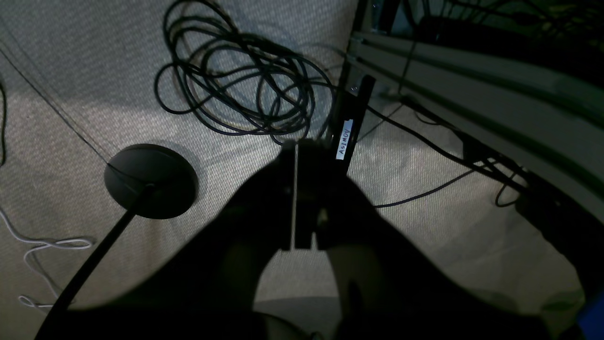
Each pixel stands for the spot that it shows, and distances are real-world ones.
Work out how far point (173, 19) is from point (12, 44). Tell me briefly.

distance from point (173, 19) to point (12, 44) is roughly 8.6 cm

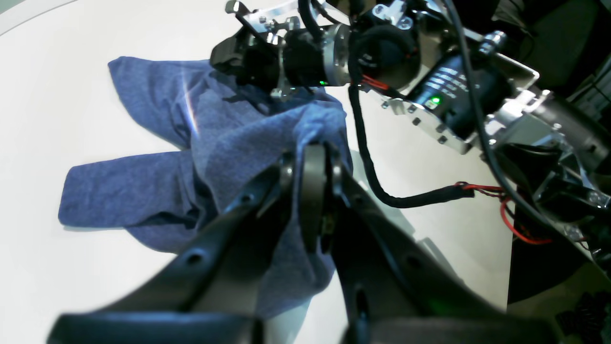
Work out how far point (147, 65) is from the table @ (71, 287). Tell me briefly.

distance from point (147, 65) to the table @ (71, 287) is roughly 27.6 cm

